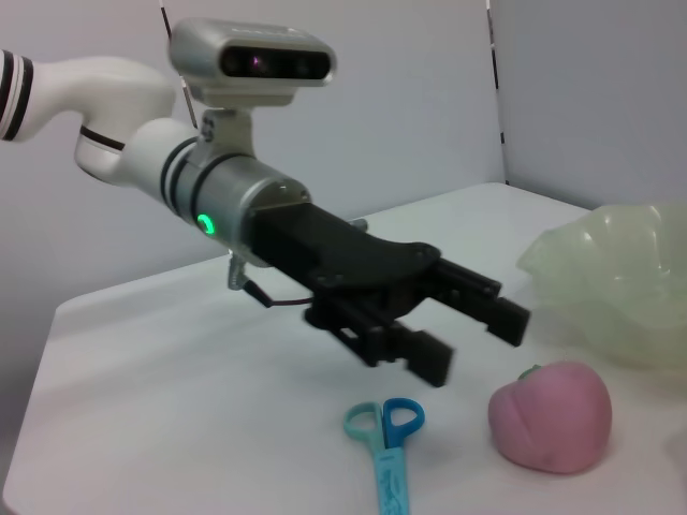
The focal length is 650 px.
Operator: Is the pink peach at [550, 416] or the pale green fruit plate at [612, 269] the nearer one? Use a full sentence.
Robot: Between the pink peach at [550, 416] and the pale green fruit plate at [612, 269], the one that comes first in depth is the pink peach.
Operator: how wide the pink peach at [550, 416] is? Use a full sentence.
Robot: The pink peach at [550, 416] has a width of 6.5 centimeters.
